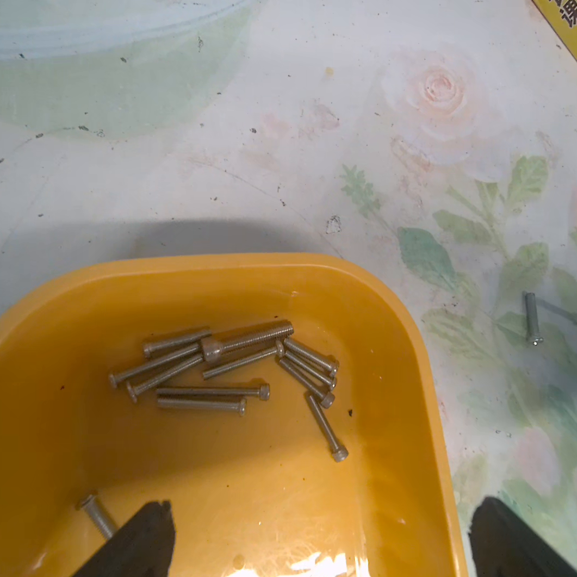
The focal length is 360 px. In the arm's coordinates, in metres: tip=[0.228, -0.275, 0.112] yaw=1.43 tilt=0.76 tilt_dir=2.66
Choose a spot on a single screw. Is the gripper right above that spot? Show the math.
Single screw: pixel (96, 514)
Where the gripper would land: (262, 449)
Error right in the image ≈ -0.073 m
Error up in the image ≈ -0.022 m
Image right, in the arm's axes = (cos(yaw), sin(yaw)) = (cos(1.43), sin(1.43)) = (0.140, 0.990)
Image up, in the arm's axes = (-sin(yaw), cos(yaw)) = (-0.990, 0.140)
Move = error right · image right + error up · image up = -0.073 · (0.140, 0.990) + (-0.022) · (-0.990, 0.140) = (0.012, -0.075) m
Goal = tip + move = (0.228, -0.275) + (0.012, -0.075) = (0.240, -0.350) m
Distance to move = √(0.012² + (-0.075)²) = 0.076 m
Lined up (within 0.02 m)? 0.076 ≥ 0.02, so no
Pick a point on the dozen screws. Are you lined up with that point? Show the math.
Dozen screws: pixel (228, 368)
Where the gripper would land: (262, 449)
Error right in the image ≈ -0.019 m
Error up in the image ≈ 0.038 m
Image right, in the arm's axes = (cos(yaw), sin(yaw)) = (cos(1.43), sin(1.43)) = (0.140, 0.990)
Image up, in the arm's axes = (-sin(yaw), cos(yaw)) = (-0.990, 0.140)
Move = error right · image right + error up · image up = -0.019 · (0.140, 0.990) + 0.038 · (-0.990, 0.140) = (-0.040, -0.013) m
Goal = tip + move = (0.228, -0.275) + (-0.040, -0.013) = (0.188, -0.288) m
Distance to move = √((-0.040)² + (-0.013)²) = 0.042 m
Lined up (within 0.02 m)? 0.042 ≥ 0.02, so no
